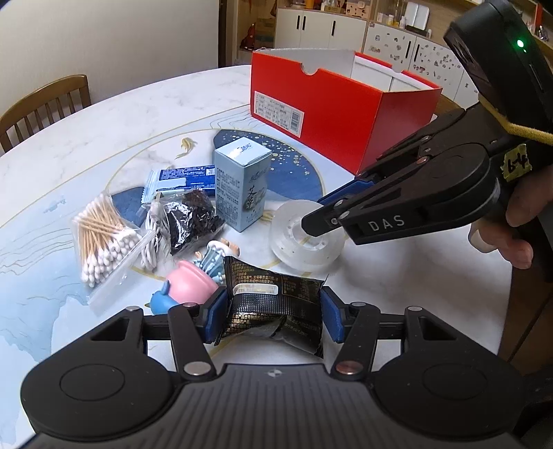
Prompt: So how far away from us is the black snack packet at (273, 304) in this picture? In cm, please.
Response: About 13.1 centimeters

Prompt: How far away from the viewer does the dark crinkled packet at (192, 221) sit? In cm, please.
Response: About 19.0 centimeters

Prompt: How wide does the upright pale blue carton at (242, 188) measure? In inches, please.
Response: About 1.6 inches

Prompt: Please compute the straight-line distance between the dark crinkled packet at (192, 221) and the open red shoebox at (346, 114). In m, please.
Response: About 0.199 meters

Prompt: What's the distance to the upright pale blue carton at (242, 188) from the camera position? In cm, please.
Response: About 18.6 centimeters

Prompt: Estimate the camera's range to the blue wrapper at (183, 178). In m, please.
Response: About 0.245 meters

